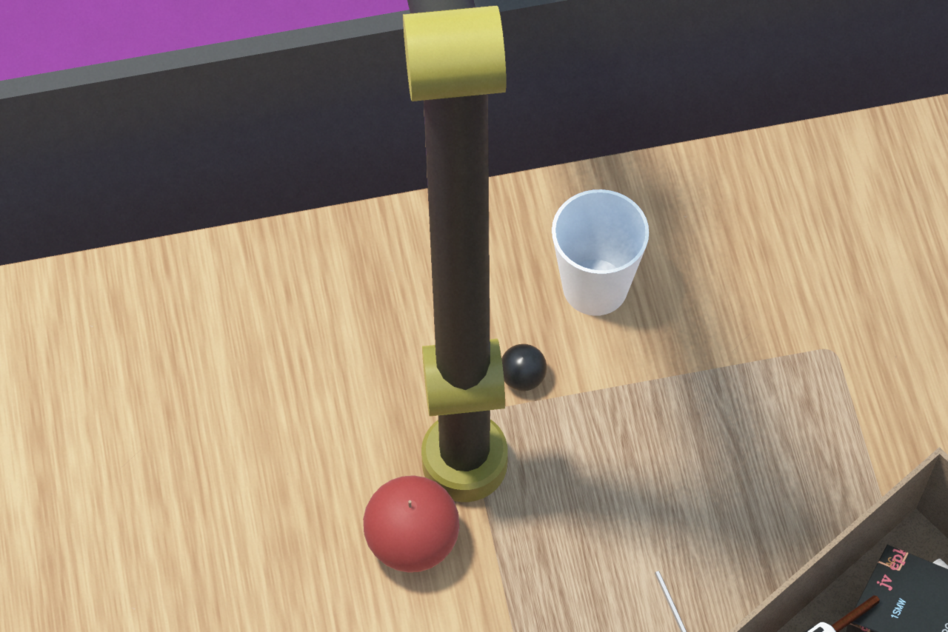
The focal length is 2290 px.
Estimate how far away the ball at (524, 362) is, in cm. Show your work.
Physical size: about 4.1 cm
Opposite edges: (524, 344), (524, 390)
Size in pixels = 390 - 344 = 46 px
Depth = focal length * physical size / size in pixels = 2290 * 4.1 / 46 = 204.1 cm
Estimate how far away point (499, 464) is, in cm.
200.6
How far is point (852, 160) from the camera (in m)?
2.192
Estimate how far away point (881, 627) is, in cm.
188.3
